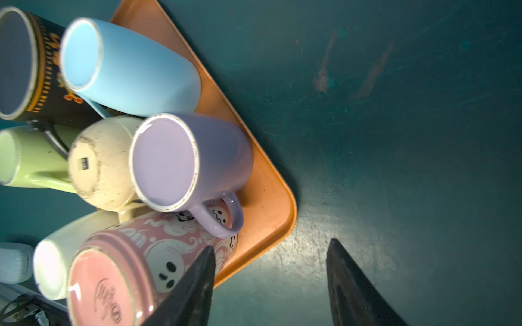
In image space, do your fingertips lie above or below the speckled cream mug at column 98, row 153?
below
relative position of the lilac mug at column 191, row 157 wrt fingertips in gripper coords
0.051 metres to the left, 0.021 metres up, 0.056 metres forward
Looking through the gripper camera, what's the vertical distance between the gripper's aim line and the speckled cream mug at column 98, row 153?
0.009 metres up
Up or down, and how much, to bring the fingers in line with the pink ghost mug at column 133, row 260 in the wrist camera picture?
0.026 metres down
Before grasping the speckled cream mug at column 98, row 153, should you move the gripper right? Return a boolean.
false
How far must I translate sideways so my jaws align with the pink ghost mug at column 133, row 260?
0.082 metres to the left
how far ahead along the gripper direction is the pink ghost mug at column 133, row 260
0.014 metres
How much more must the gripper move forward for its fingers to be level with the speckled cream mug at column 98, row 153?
0.087 metres
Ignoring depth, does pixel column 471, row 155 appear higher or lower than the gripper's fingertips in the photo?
higher
